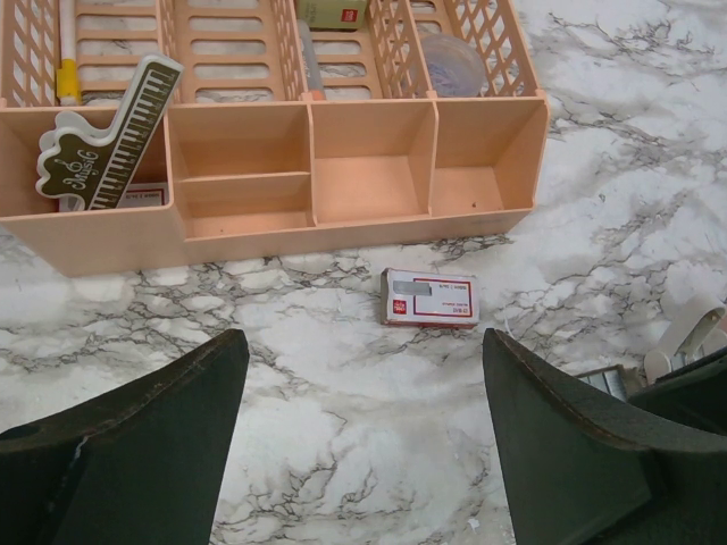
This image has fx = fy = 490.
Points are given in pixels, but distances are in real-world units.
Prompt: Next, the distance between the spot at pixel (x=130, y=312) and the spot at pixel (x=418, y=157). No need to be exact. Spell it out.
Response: twenty-two centimetres

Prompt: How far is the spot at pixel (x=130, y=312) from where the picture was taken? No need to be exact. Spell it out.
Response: thirty-two centimetres

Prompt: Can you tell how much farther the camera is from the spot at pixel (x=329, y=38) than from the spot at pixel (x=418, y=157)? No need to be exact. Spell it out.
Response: seven centimetres

